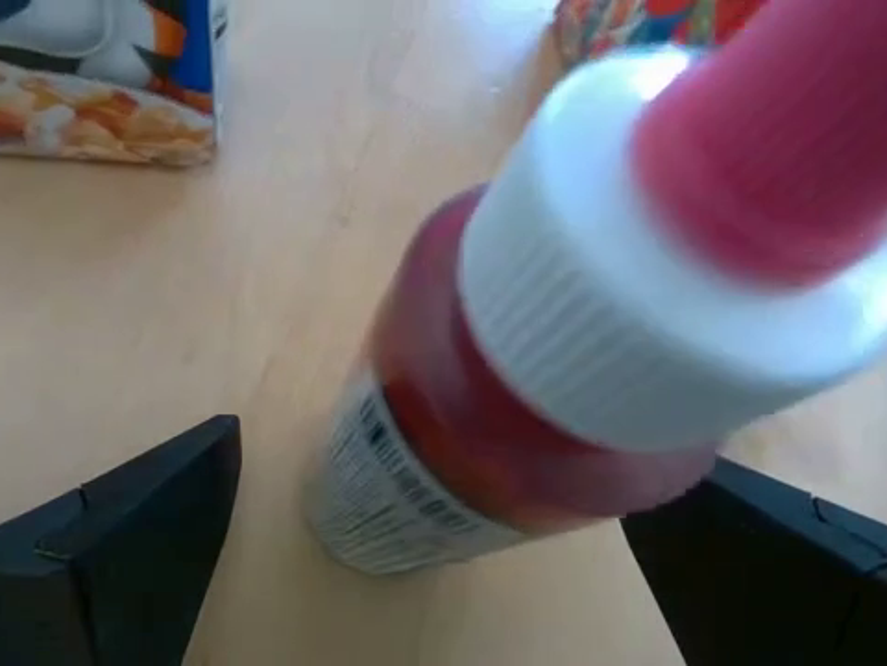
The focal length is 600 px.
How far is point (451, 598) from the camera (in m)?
0.117
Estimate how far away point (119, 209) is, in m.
0.137
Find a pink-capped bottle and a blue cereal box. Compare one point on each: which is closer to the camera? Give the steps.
Pink-capped bottle: pixel (645, 293), depth ≈ 3.3 cm
Blue cereal box: pixel (17, 76), depth ≈ 11.7 cm
Comparison: 3.3 < 11.7
Closer: pink-capped bottle
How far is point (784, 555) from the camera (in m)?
0.065
